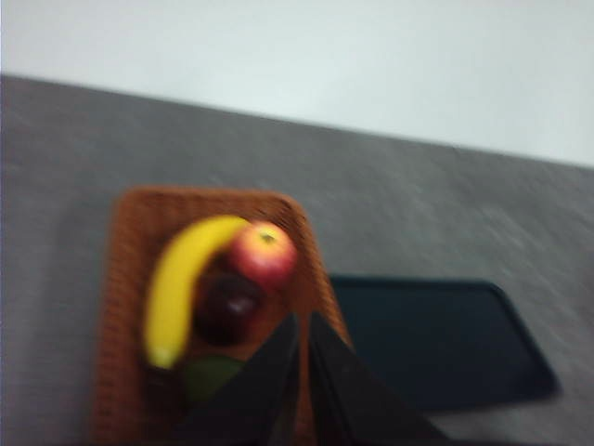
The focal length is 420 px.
Q: I'm trying to tell which is farther from the camera, point (573, 321) or point (290, 277).
A: point (573, 321)
Q: Depth estimate for point (16, 68), please. Answer in centimetres.
A: approximately 61.5 centimetres
Q: Does the camera see point (450, 280) from a shorter distance than point (495, 60)? Answer yes or no.
A: yes
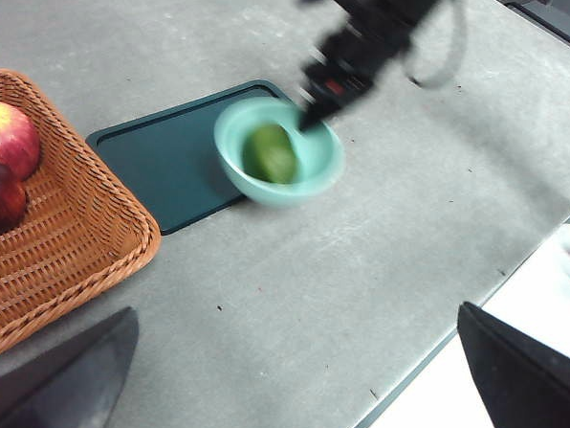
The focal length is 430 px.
Q: I'm trying to tell which is farther from the camera, point (37, 246) or point (332, 230).
A: point (332, 230)
Q: Depth estimate for point (334, 314), please. Answer in centimetres.
A: approximately 42.4 centimetres
Q: Does the camera see point (67, 412) from a shorter distance than point (39, 262)? Answer yes or no.
A: yes
